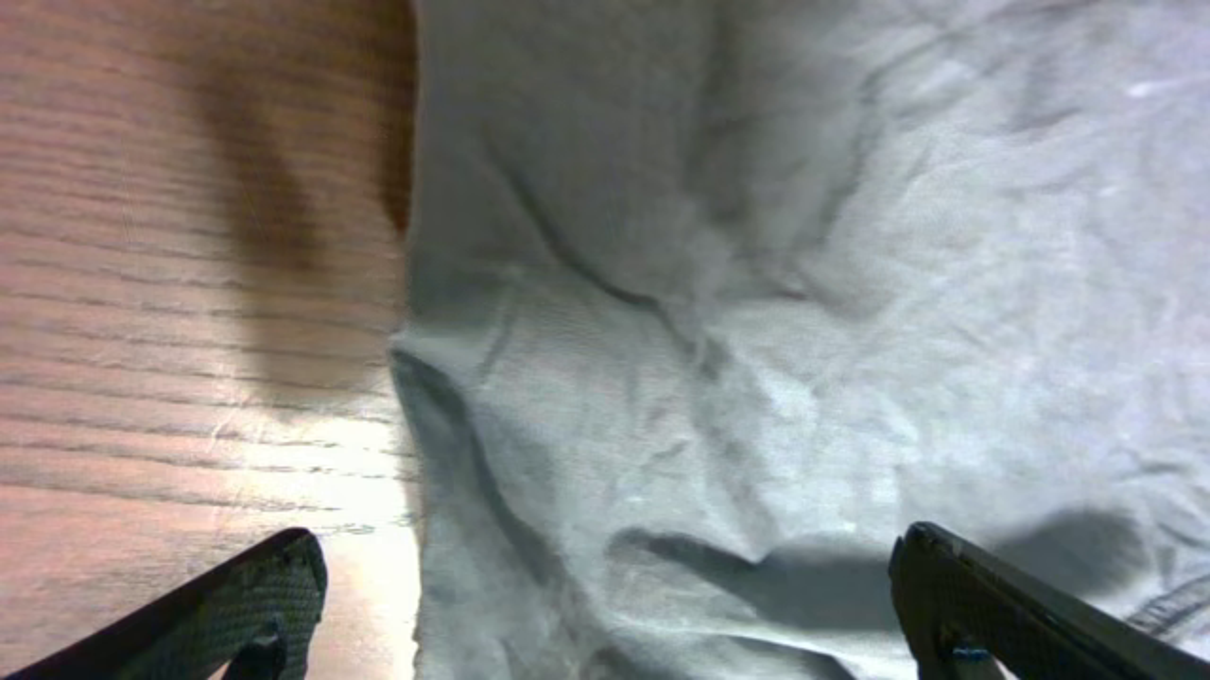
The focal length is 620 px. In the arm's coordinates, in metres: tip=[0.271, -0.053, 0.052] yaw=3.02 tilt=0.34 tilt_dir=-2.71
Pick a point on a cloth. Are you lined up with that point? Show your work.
Cloth: at (808, 248)
Spot straight below the gripper: (531, 406)
Gap right in the picture ~ 0.075 m
Gap up in the picture ~ 0.038 m
Picture right, in the arm's axes = (cos(yaw), sin(yaw)) = (cos(3.02), sin(3.02)) = (-0.993, 0.121)
Picture up, in the arm's axes = (-sin(yaw), cos(yaw)) = (-0.121, -0.993)
Move = gap right * picture right + gap up * picture up = 0.075 * (-0.993, 0.121) + 0.038 * (-0.121, -0.993) = (-0.079, -0.029) m
Goal = tip + move = (0.271, -0.053) + (-0.079, -0.029) = (0.192, -0.082) m
Distance to move = sqrt((-0.079)**2 + (-0.029)**2) = 0.084 m
Lined up (within 0.02 m)? 0.084 >= 0.02, so no
